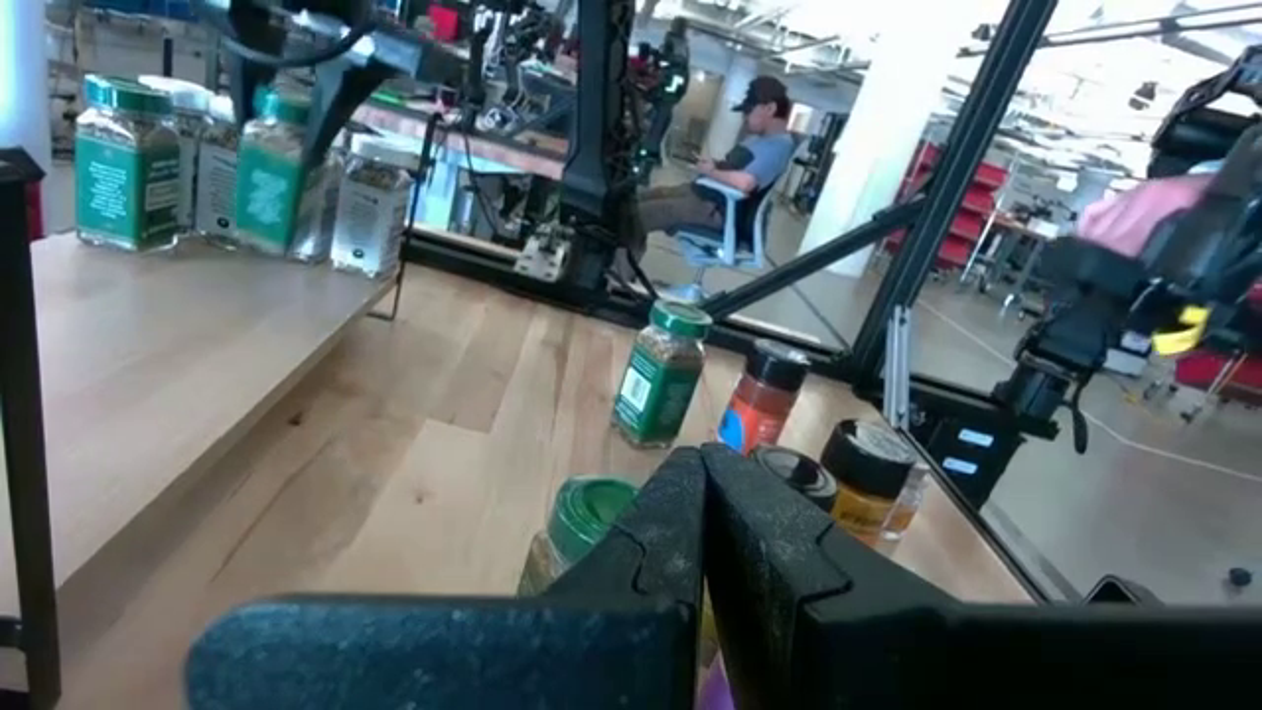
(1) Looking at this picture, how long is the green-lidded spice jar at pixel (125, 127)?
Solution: 10.7 cm
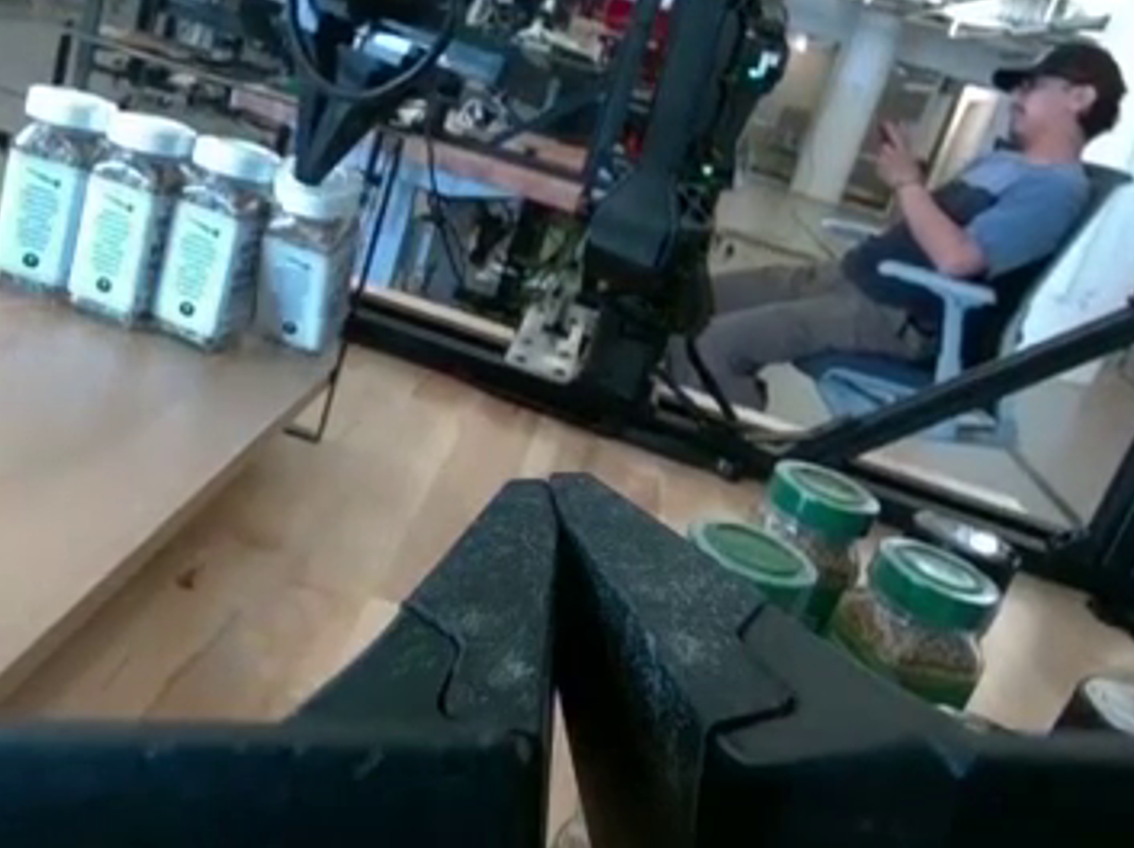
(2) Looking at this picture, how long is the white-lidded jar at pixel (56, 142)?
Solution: 10.8 cm
